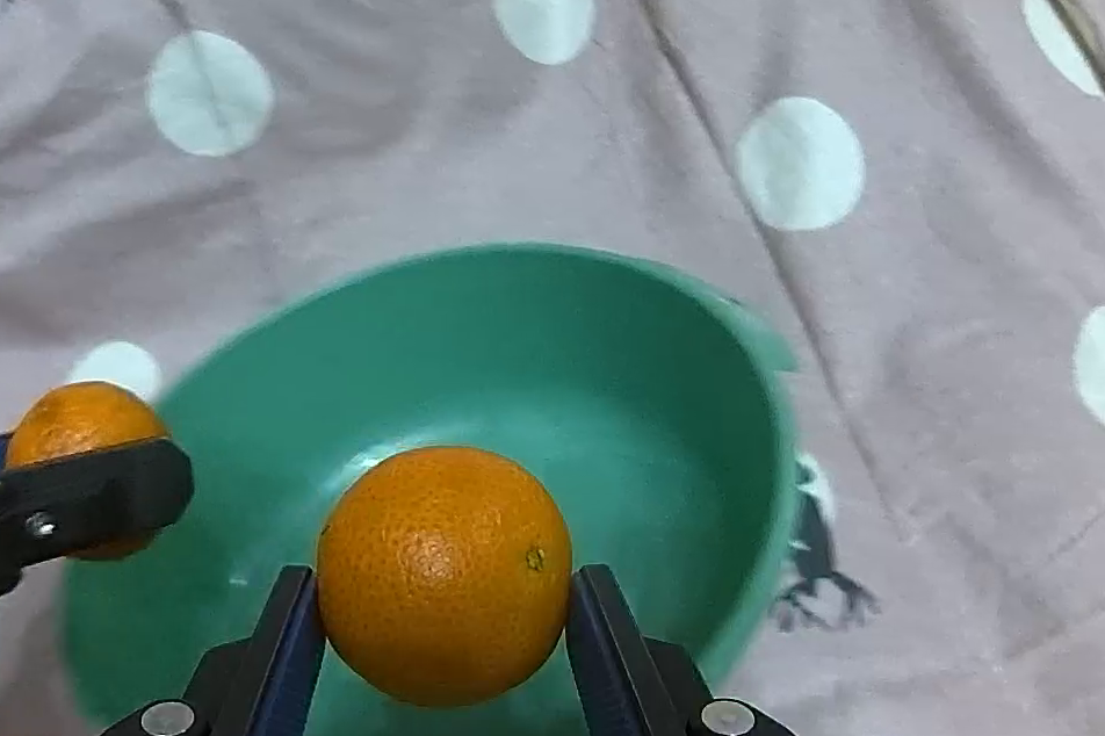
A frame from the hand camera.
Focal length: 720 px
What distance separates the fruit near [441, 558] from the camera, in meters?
I'd estimate 0.10 meters.
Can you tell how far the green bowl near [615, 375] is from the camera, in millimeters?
The depth is 248 millimeters.
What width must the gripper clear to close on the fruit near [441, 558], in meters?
I'd put it at 0.04 meters.
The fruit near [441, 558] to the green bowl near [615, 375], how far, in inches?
Just about 6 inches.
